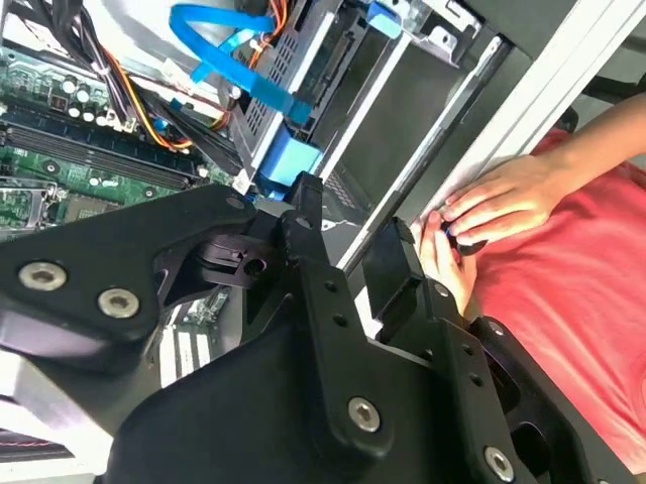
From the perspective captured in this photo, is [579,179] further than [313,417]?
Yes

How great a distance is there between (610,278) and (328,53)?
61.4 centimetres

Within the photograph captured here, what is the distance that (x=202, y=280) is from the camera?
10.9cm

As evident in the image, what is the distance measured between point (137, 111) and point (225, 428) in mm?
251

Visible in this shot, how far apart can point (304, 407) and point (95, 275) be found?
0.143 ft

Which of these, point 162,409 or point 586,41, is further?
point 586,41

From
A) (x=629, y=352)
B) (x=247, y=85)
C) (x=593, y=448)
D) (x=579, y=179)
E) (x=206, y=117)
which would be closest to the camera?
(x=593, y=448)

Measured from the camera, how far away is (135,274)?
0.074 m

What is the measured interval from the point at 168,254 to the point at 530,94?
48.8cm

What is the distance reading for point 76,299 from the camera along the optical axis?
6.4 cm

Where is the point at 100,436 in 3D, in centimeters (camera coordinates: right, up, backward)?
(-3.4, -3.0, -6.1)

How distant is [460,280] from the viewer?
21.42 inches

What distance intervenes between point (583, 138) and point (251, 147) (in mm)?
482

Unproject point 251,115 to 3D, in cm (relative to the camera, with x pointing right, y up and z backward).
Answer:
(-4.3, 7.7, -24.8)

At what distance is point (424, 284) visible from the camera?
0.416 ft

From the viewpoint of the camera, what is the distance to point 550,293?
666mm

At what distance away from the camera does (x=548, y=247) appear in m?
0.670

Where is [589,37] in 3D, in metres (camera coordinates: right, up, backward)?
(0.292, 0.219, -0.430)

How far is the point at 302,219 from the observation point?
12.7 cm

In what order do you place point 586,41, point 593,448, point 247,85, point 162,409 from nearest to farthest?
point 162,409, point 593,448, point 247,85, point 586,41

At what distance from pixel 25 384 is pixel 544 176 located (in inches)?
21.23

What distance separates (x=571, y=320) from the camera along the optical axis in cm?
64.3

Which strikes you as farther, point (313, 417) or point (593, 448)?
point (593, 448)
